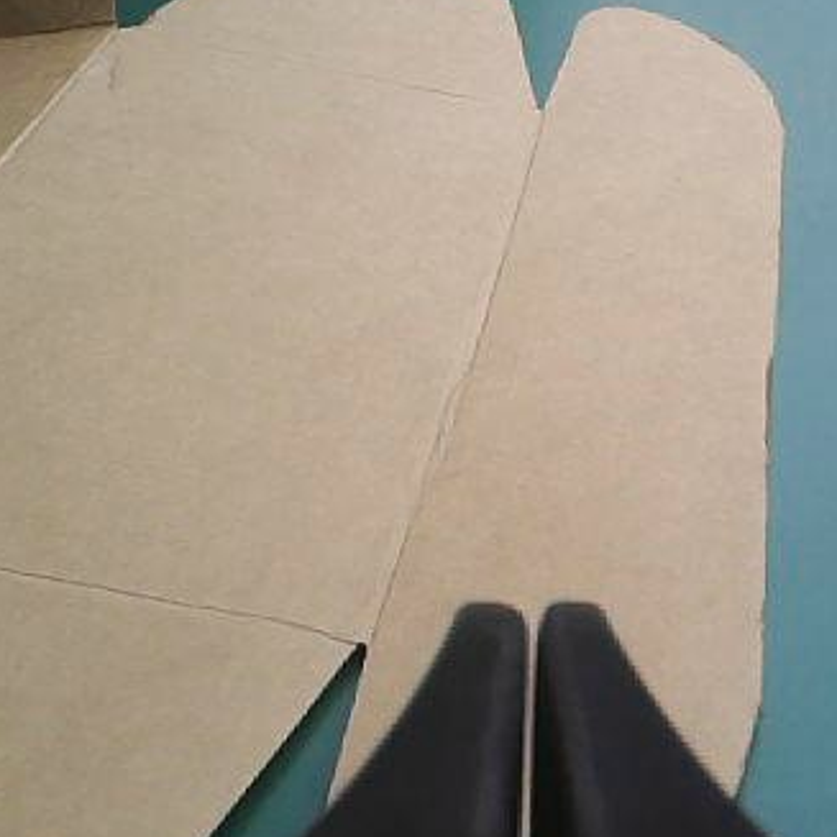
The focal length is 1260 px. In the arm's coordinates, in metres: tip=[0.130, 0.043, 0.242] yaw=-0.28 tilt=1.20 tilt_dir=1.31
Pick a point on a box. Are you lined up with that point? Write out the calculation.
Box: pixel (159, 369)
Spot straight below the gripper: below the image
Error right in the image ~ -0.117 m
Error up in the image ~ 0.223 m
Image right, in the arm's axes = (cos(yaw), sin(yaw)) = (cos(-0.28), sin(-0.28)) = (0.961, -0.276)
Image up, in the arm's axes = (-sin(yaw), cos(yaw)) = (0.276, 0.961)
Move = error right * image right + error up * image up = -0.117 * (0.961, -0.276) + 0.223 * (0.276, 0.961) = (-0.051, 0.247) m
New position = tip + move = (0.130, 0.043) + (-0.051, 0.247) = (0.079, 0.290) m
Distance to move = sqrt((-0.051)**2 + 0.247**2) = 0.252 m
Lined up (within 0.02 m)? 0.252 >= 0.02, so no
